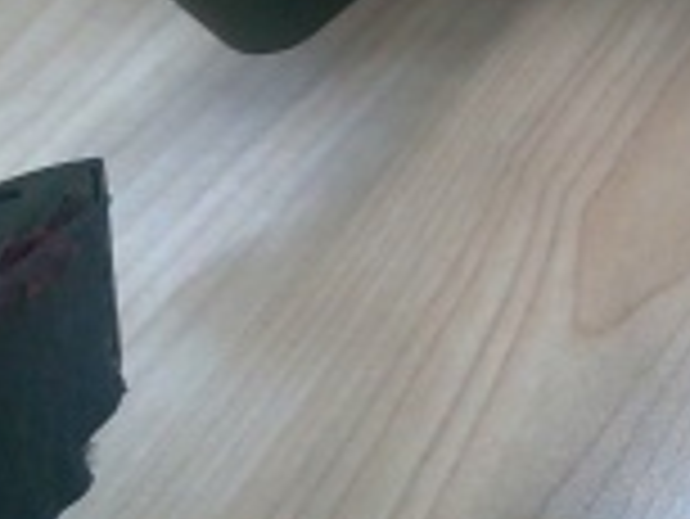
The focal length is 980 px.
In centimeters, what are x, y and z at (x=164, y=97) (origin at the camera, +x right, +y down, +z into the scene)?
(-3.1, -2.8, 16.9)

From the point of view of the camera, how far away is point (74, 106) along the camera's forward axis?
0.166 m

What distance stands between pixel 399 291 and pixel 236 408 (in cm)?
3.1

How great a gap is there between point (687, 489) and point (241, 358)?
2.58 inches

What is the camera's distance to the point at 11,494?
7.8 centimetres

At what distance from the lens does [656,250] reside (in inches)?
6.26

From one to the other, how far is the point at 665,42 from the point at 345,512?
11.4 centimetres

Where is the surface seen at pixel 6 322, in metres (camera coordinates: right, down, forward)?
(-0.026, 0.005, 0.077)

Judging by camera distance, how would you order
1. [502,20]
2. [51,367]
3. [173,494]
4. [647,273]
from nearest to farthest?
[51,367]
[173,494]
[647,273]
[502,20]

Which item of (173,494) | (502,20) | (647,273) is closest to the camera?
(173,494)

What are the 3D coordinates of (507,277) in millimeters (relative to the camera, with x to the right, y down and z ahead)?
(26, 3, 154)

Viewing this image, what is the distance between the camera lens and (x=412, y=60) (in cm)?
17.9

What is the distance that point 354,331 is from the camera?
146mm

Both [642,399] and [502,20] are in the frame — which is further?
[502,20]

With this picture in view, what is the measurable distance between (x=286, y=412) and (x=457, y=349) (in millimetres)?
27

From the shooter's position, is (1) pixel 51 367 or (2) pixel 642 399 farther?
(2) pixel 642 399

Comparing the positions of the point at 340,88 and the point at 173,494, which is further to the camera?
the point at 340,88

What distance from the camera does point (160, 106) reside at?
0.167 meters

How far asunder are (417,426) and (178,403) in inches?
1.31

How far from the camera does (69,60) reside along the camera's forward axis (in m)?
0.171

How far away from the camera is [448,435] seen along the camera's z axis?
13.8 cm

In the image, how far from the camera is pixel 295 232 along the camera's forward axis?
156 millimetres
